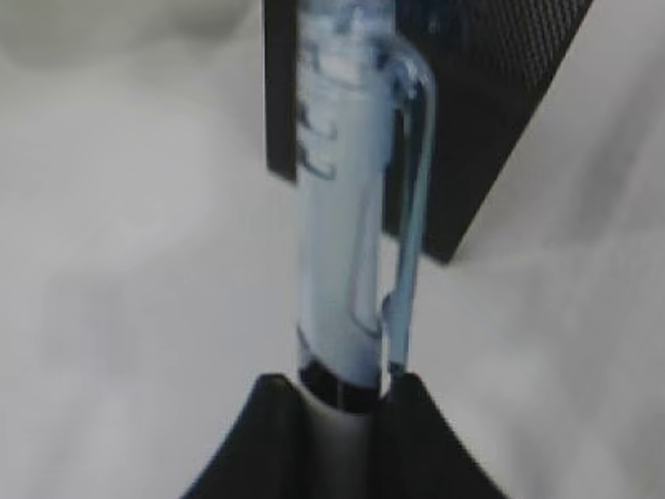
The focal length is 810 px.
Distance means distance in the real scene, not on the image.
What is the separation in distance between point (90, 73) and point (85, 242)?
6.5 cm

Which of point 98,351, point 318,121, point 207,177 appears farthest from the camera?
point 207,177

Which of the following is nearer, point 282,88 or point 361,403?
point 361,403

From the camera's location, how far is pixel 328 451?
0.373 feet

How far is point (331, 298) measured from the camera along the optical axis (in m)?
0.106

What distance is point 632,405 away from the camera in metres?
0.262

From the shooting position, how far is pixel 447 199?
0.234 metres

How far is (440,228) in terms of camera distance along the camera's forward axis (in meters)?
0.253

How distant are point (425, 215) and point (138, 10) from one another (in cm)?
13.8

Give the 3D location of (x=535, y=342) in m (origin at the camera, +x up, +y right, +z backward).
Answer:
(-0.031, 0.067, -0.267)

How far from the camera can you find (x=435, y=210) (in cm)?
24.4

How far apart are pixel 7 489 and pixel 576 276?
191 mm

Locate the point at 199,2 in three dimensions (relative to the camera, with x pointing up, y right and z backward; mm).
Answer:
(93, -50, -305)

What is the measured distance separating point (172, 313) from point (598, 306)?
14.1 cm

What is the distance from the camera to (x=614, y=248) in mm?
280

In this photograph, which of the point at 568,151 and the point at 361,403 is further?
the point at 568,151

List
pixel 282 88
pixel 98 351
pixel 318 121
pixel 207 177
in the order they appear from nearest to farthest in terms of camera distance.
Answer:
pixel 318 121, pixel 282 88, pixel 98 351, pixel 207 177

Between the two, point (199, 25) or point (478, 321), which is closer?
point (478, 321)

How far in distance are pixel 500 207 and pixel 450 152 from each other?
0.077 meters

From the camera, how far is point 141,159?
282mm

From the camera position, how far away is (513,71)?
273 millimetres

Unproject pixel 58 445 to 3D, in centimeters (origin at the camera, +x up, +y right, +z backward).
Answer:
(-5.9, -8.2, -24.8)
